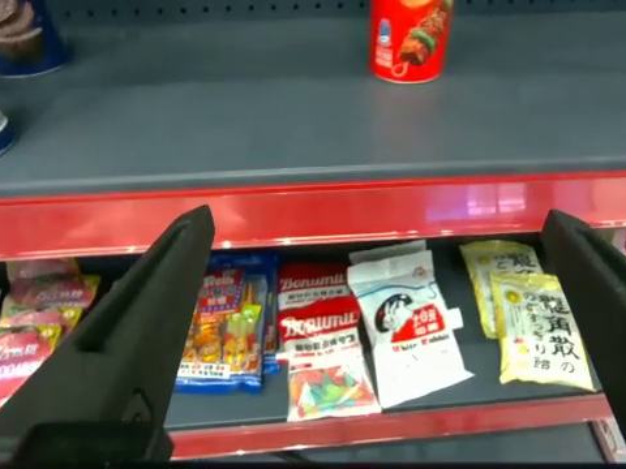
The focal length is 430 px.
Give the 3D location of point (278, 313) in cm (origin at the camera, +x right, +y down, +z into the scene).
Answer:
(-5.0, 11.8, 64.9)

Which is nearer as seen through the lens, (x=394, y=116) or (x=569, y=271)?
(x=569, y=271)

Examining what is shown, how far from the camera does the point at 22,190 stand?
29.0 centimetres

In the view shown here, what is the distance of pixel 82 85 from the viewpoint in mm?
390

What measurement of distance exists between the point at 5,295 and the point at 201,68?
1.887 feet

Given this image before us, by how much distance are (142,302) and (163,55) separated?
0.402 metres

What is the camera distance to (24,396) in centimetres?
7.1

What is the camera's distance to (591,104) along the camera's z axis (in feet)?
1.070

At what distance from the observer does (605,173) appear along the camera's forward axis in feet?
0.889

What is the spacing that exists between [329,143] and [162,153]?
0.379ft

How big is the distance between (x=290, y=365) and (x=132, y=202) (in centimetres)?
38.7

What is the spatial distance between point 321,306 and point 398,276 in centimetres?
12.8

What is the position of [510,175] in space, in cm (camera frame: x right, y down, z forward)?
(13.0, -3.9, 27.3)

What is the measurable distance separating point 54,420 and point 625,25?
0.603 m

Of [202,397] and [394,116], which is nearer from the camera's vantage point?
[394,116]

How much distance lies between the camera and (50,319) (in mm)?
669

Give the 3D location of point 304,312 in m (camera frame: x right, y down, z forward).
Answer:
(-0.011, 0.114, 0.633)

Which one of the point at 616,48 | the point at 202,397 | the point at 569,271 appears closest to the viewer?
the point at 569,271

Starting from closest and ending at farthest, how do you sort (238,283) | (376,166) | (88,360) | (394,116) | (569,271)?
(88,360)
(569,271)
(376,166)
(394,116)
(238,283)

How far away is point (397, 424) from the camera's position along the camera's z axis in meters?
0.576

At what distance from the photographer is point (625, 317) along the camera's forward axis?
3.26 inches

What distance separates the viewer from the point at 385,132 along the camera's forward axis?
31.1 cm

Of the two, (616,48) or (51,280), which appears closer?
(616,48)
